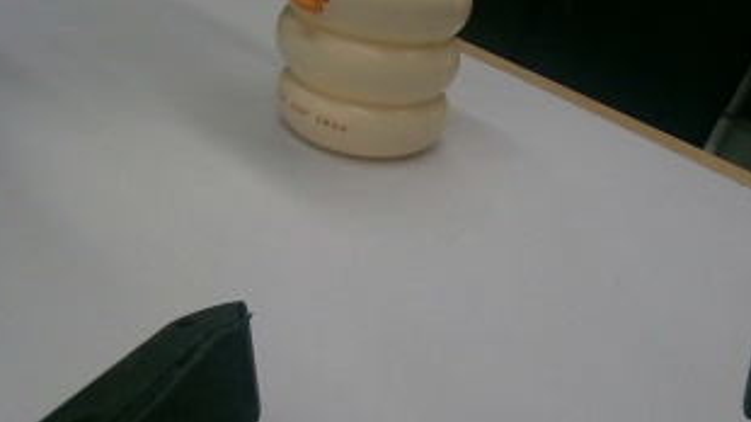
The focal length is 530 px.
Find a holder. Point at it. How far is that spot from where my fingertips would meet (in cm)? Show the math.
Where the fingertips would meet: at (496, 316), depth ≈ 11.2 cm
Holder: at (367, 78), depth ≈ 27.2 cm
Ahead = object depth − fingertip depth = 27.2 − 11.2 = 16.0 cm
Right of the fingertips ≈ -5.4 cm
Down from the fingertips ≈ -11.4 cm
Distance = √(ahead² + right² + down²) = √(16.0² + (-5.4)² + (-11.4)²) = 20.4 cm
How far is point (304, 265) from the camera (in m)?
0.225
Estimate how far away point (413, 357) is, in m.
0.199
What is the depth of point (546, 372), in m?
0.208
